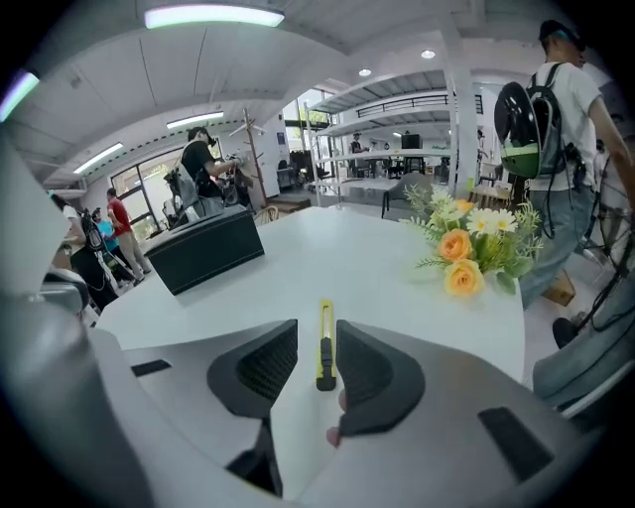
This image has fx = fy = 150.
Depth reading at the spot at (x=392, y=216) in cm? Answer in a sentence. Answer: The spot at (x=392, y=216) appears at a camera distance of 129.5 cm.
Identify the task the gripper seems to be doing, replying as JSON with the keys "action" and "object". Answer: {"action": "grasping", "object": "yellow and black utility knife"}
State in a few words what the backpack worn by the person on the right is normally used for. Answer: Carrying belongings on the back
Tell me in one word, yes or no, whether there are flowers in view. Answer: Yes
